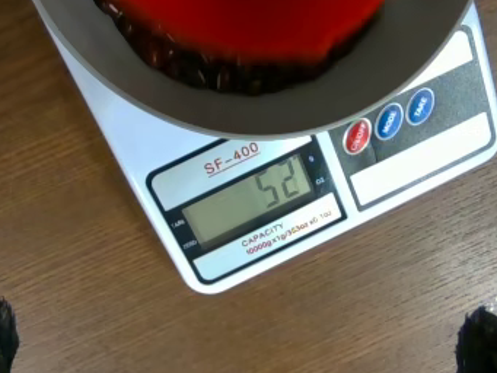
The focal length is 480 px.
the scale seen at (247, 200) along-axis distance ahead of gripper (cm): 9.6
the scale seen at (247, 200) lateral displacement from the fingertips (cm): right by 0.1
